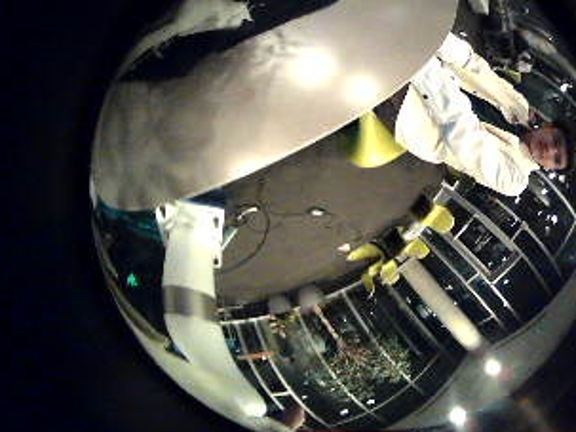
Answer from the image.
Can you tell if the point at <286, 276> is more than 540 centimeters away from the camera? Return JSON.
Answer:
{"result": false}
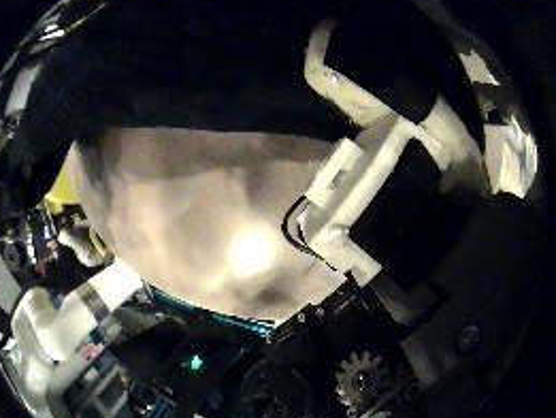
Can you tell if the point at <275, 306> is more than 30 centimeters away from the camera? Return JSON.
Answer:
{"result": false}
